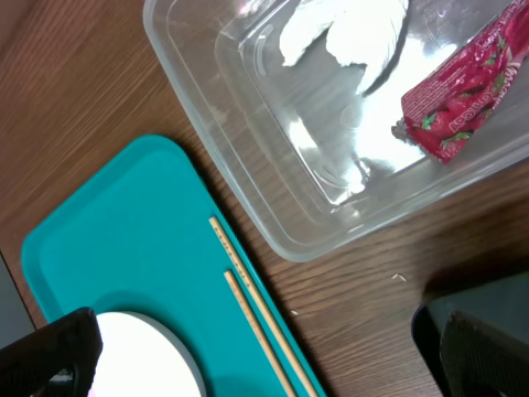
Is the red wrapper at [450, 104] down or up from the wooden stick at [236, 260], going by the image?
up

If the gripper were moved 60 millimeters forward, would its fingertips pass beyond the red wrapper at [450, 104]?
No

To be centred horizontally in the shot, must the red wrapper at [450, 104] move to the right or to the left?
left

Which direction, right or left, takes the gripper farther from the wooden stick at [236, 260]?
right

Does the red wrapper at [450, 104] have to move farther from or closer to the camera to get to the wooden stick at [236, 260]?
farther

